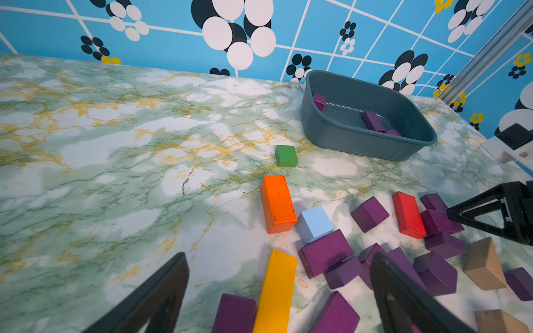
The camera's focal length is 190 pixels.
Q1. Provide the 3D position vector of the yellow bar in the camera's frame, axes x right, y down, z forward, in inches.
A1. (0.1, 4.6, 7.1)

